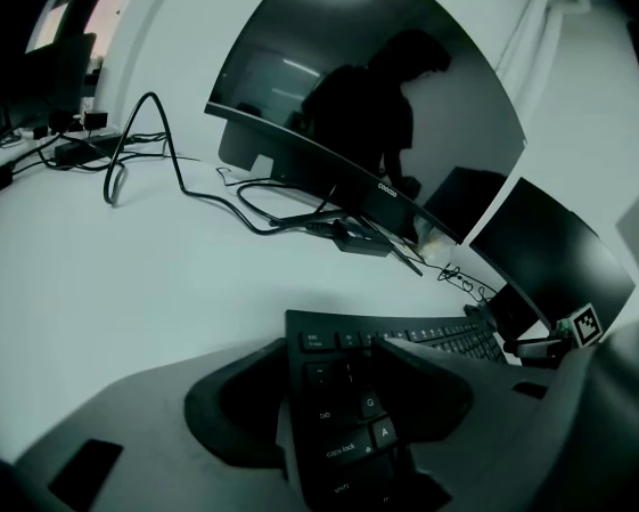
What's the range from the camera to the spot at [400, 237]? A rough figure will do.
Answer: The spot at [400, 237] sits about 19 inches away.
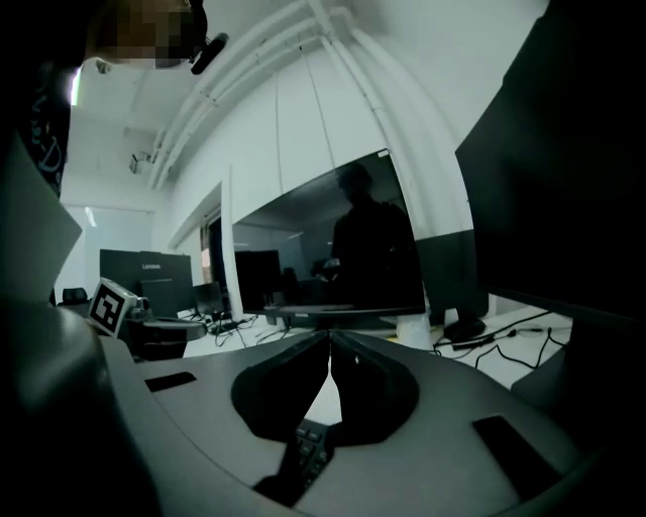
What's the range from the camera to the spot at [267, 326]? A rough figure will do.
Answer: The spot at [267, 326] sits about 25 inches away.
